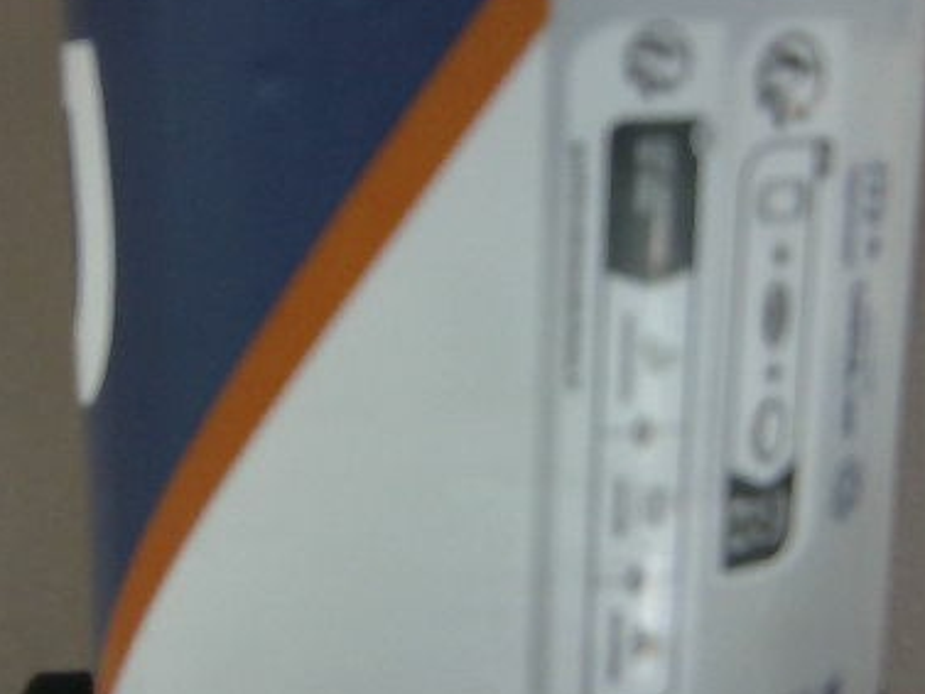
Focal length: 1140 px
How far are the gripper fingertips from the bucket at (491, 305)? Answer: 4.1 inches
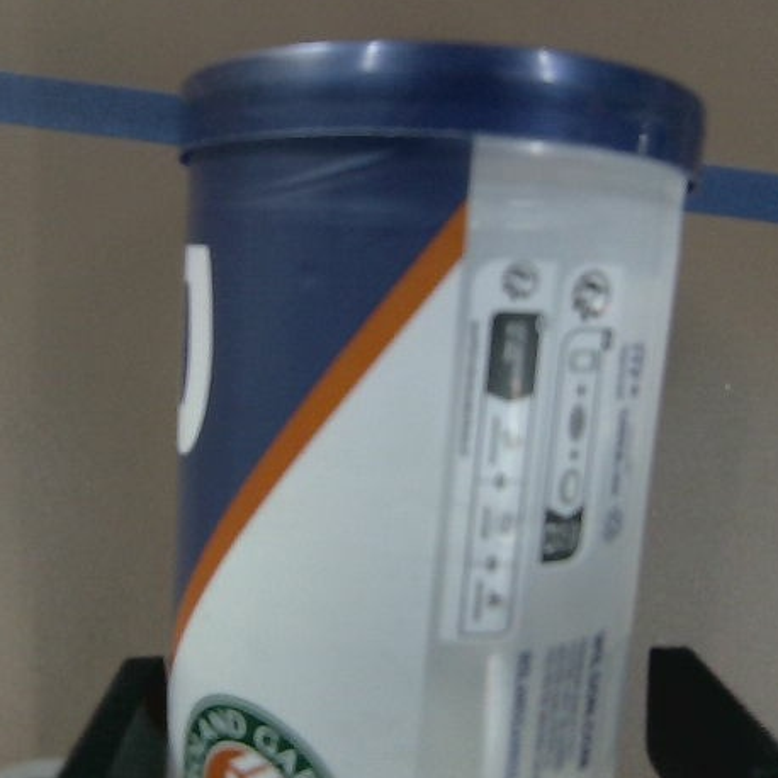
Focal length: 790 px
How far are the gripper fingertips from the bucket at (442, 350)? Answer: 3.7 inches
